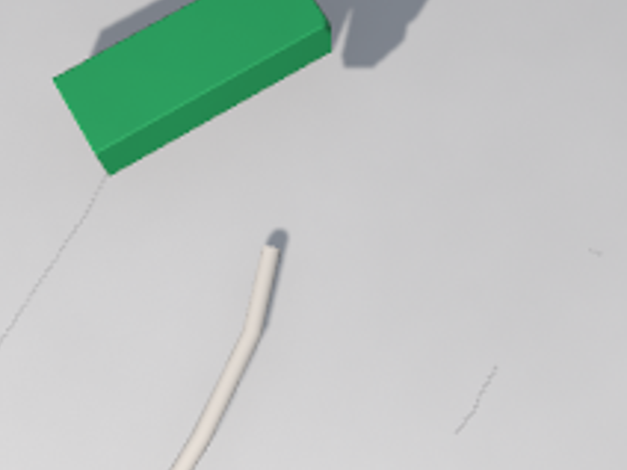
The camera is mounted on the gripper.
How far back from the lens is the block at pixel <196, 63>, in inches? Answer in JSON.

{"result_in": 11.8}

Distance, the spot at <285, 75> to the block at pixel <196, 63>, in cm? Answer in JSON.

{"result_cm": 2.8}

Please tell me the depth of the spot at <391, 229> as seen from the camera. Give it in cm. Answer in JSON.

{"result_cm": 30.5}

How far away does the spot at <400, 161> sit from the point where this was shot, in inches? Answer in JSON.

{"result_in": 12.2}

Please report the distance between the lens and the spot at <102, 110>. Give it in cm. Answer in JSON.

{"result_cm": 29.7}

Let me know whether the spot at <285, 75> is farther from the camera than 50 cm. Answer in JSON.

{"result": false}

